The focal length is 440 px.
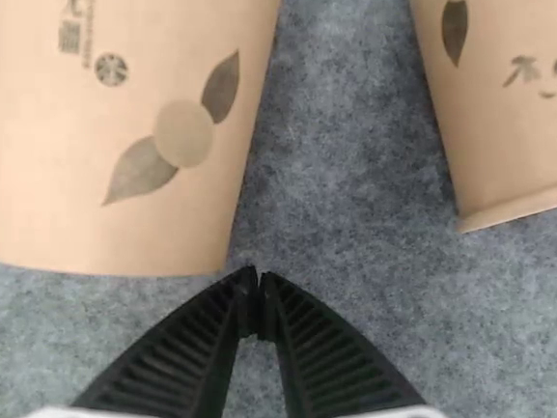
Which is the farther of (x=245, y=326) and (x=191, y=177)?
(x=245, y=326)

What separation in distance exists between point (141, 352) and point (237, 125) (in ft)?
0.17

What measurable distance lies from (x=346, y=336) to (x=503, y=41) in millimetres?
72

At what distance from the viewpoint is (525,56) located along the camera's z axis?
9.1 centimetres

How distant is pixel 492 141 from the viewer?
0.10m

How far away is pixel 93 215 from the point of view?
0.285ft

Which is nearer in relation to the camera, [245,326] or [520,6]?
[520,6]

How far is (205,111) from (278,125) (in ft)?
0.17

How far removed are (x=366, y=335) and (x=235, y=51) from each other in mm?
93

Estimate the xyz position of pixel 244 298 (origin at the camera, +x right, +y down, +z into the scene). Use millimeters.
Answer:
(-9, 23, 111)

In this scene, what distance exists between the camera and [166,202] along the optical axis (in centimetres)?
9.2

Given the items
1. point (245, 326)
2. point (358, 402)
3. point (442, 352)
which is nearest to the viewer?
point (358, 402)

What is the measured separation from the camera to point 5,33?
0.268ft

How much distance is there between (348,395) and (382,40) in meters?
0.11

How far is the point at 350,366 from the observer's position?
0.293 feet

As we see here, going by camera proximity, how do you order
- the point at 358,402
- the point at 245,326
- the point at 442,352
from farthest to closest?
the point at 442,352 > the point at 245,326 > the point at 358,402

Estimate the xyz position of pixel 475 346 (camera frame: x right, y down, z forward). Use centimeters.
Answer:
(6.2, 4.3, 14.0)

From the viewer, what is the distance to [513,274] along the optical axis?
142mm

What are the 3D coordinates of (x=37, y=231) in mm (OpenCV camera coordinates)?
(-47, 4, 86)

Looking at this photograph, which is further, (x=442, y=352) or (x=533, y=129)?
(x=442, y=352)

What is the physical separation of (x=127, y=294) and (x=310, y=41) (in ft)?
0.33

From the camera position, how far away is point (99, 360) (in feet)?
0.44

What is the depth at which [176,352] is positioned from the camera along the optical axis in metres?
0.09
